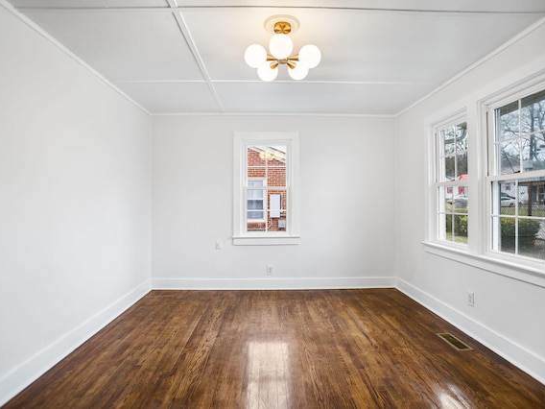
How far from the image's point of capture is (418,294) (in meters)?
3.63

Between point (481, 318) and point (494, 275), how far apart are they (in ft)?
1.43

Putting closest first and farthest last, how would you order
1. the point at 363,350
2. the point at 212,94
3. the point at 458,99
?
the point at 363,350 < the point at 458,99 < the point at 212,94

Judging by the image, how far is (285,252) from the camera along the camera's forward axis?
419cm

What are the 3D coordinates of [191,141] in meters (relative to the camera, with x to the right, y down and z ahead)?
(-1.16, -0.90, 4.15)

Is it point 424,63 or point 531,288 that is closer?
point 531,288

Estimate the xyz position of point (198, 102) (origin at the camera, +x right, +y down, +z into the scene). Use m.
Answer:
(-0.95, -1.30, 3.69)

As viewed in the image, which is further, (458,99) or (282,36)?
(458,99)

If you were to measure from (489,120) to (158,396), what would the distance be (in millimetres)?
3413

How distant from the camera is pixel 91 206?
109 inches

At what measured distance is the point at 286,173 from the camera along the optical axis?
168 inches

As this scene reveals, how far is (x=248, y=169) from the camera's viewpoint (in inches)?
170

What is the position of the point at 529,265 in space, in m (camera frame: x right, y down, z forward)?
(1.96, 0.46, 2.23)

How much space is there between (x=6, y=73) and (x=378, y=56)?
2.75m

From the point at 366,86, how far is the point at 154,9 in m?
2.22

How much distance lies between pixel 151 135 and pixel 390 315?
3852mm

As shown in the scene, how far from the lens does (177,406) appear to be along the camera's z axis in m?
1.77

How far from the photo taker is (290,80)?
2.98m

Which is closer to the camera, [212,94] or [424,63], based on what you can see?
[424,63]

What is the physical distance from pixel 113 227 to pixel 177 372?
1.78 metres

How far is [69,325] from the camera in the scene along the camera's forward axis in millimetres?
2444

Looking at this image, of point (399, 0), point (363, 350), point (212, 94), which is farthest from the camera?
point (212, 94)

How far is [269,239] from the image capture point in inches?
163
